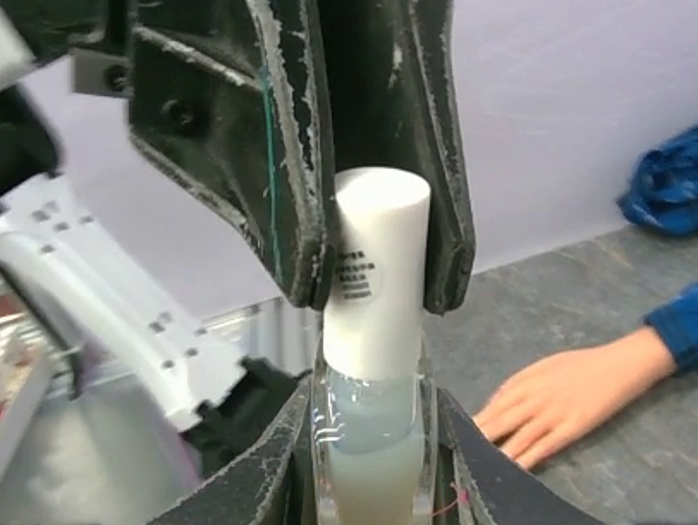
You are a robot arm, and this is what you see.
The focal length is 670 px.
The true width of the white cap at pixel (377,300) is 13 mm.
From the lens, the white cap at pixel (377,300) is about 103 mm away.
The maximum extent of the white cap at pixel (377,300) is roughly 34 mm.
